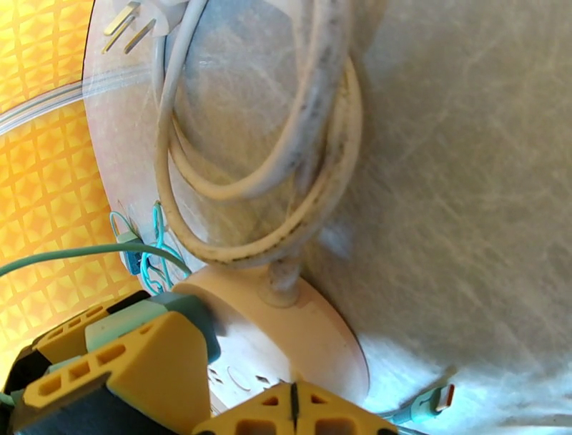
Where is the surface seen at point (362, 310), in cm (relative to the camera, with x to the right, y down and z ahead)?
(2.2, 2.5, 9.7)

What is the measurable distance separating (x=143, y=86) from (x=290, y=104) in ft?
0.47

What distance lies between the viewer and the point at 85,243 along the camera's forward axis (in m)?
0.48

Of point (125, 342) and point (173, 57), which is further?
point (173, 57)

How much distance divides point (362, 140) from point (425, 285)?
0.136 feet

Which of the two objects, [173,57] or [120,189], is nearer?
[173,57]

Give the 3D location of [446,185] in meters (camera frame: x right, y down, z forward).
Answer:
(0.033, -0.011, 0.061)

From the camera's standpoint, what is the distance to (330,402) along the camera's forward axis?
7.4 centimetres

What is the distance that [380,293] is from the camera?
3.47 inches

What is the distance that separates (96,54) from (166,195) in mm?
312

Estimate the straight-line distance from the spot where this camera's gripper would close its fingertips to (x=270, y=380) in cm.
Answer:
1.6

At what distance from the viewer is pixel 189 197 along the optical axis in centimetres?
16.6

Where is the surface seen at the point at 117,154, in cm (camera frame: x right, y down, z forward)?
(-20.0, -8.9, 28.2)

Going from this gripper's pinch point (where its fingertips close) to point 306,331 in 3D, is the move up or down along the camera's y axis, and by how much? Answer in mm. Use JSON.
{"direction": "up", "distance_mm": 17}

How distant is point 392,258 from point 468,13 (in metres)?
0.07

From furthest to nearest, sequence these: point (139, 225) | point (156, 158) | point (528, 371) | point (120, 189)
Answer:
1. point (120, 189)
2. point (139, 225)
3. point (156, 158)
4. point (528, 371)

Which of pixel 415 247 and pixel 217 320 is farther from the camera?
pixel 217 320

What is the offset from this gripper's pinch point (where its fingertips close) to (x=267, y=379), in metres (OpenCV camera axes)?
(-0.013, 0.005, 0.012)

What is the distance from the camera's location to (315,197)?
2.94 inches

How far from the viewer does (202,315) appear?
0.10 metres

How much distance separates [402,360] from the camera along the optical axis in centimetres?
9.2

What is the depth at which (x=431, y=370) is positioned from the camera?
0.274 feet

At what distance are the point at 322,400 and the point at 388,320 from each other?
0.107 feet

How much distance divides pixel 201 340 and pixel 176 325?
0.037ft

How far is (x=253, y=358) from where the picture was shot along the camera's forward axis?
0.10 meters

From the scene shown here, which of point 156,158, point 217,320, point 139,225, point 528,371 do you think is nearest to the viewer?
point 528,371

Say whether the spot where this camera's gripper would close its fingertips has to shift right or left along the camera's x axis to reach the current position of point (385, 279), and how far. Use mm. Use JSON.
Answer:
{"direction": "right", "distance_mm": 24}
